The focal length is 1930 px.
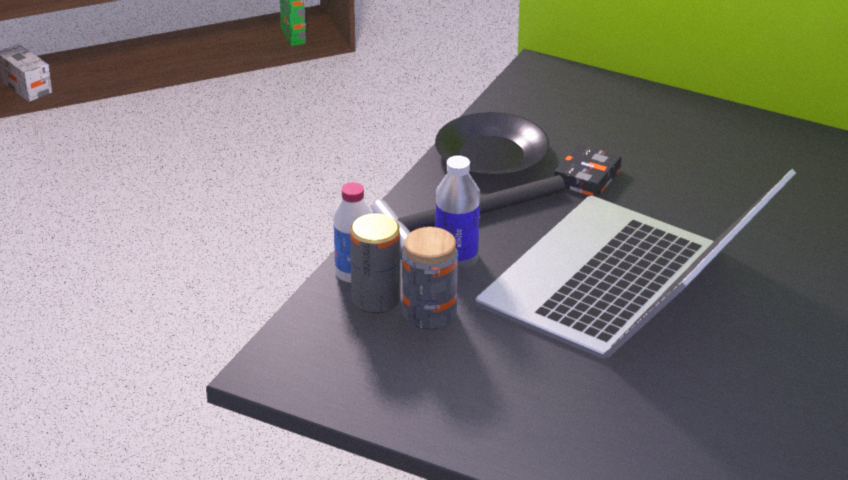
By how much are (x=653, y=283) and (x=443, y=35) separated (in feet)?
7.45

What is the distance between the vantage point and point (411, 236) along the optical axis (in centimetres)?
251.8

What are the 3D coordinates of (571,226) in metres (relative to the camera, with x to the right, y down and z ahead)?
(0.209, -0.019, 2.730)

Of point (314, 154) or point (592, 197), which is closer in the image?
point (592, 197)

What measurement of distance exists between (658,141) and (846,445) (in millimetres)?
711

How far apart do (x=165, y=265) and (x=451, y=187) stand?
1530 millimetres

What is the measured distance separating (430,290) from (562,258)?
0.800ft

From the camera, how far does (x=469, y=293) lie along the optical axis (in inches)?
103.20

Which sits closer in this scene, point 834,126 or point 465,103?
point 834,126

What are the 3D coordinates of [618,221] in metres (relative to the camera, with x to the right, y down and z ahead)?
(0.276, -0.026, 2.740)

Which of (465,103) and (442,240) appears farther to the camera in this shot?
(465,103)

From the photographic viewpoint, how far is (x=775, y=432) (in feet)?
7.84

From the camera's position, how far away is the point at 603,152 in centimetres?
286.1

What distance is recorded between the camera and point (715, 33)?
298.1 cm

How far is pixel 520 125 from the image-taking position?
2.94 metres

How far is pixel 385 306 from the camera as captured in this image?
2.58m

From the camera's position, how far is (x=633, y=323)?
99.14 inches
